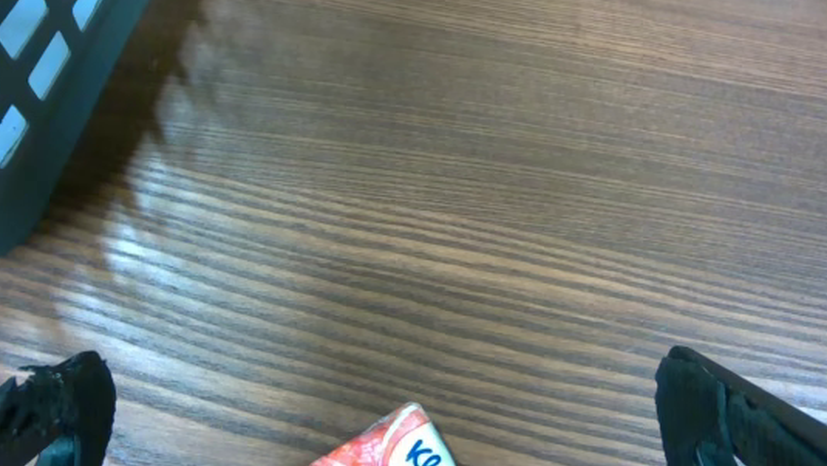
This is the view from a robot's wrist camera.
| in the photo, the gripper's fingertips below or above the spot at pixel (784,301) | below |
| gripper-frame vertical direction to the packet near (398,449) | down |
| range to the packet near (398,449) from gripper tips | 0.080 m |
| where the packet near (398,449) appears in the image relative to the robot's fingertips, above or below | below |
